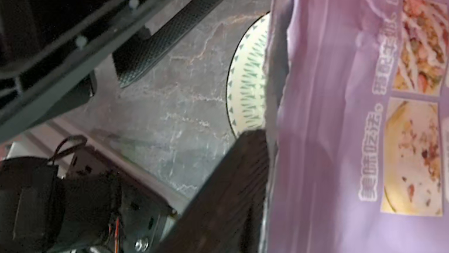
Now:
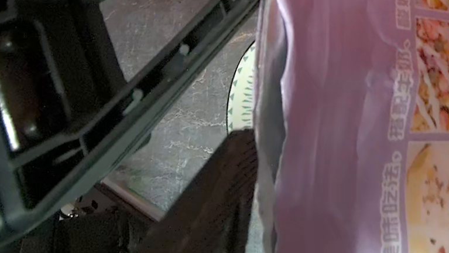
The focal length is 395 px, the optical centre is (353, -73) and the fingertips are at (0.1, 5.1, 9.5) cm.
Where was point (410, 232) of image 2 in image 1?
[386, 169]
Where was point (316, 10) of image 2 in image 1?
out of view
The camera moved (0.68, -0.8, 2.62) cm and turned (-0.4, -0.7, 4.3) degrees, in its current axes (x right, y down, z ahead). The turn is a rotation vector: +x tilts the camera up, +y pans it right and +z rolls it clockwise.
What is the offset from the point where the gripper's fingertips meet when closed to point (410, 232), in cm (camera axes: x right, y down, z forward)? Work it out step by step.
In image 1: (386, 169)
Lens distortion: small
Corrected for the turn = (386, 169) rotated by (0.4, 0.7, -4.3) degrees = (409, 162)
Parallax in y = 162 - 232 = -70 px
Pixels from centre = 162 - (-73) = 235 px
Depth = (focal length * move down - pixels from centre * move ahead) / parallax = (395 * (-0.8) - 235 * 2.62) / (-70) = (-316 - 615.7) / (-70) = -931.7 / (-70) = 13.3 cm
Right of the camera ~ 1.9 cm
Down from the camera ~ 9.6 cm
From the fingertips = (right, down, depth) - fingertips = (1.9, 9.6, 13.3) - (0.1, 5.1, 9.5) = (1.8, 4.5, 3.8) cm
Would the fingertips close on that exact spot? no
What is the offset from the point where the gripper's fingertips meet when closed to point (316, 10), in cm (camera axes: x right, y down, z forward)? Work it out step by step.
In image 1: out of view, so can't triangulate
Depth by eye ~ 12.3 cm
Right of the camera ~ -1.1 cm
Down from the camera ~ 2.4 cm
From the fingertips = (right, down, depth) - fingertips = (-1.1, 2.4, 12.3) - (0.1, 5.1, 9.5) = (-1.2, -2.7, 2.8) cm
Would the fingertips close on that exact spot? no
